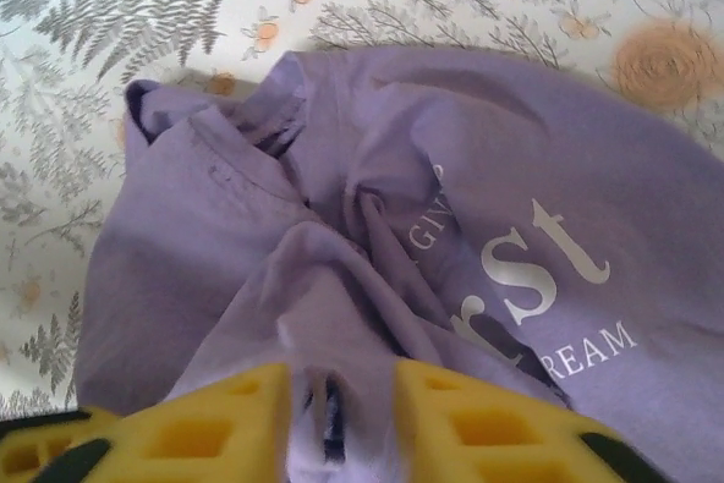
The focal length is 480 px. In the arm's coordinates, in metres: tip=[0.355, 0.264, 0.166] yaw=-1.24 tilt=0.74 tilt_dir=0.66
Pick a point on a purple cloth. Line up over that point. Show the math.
Purple cloth: at (470, 213)
Spot straight below the gripper: (404, 356)
Error right in the picture ≈ 0.027 m
Error up in the picture ≈ 0.053 m
Picture right, in the arm's axes = (cos(yaw), sin(yaw)) = (cos(-1.24), sin(-1.24)) = (0.325, -0.946)
Picture up, in the arm's axes = (-sin(yaw), cos(yaw)) = (0.946, 0.325)
Move = error right × picture right + error up × picture up = 0.027 × (0.325, -0.946) + 0.053 × (0.946, 0.325) = (0.059, -0.008) m
New position = tip + move = (0.355, 0.264) + (0.059, -0.008) = (0.414, 0.256) m
Distance to move = √(0.059² + (-0.008)²) = 0.060 m
Lined up before moving (within 0.02 m)? 0.060 ≥ 0.02, so no
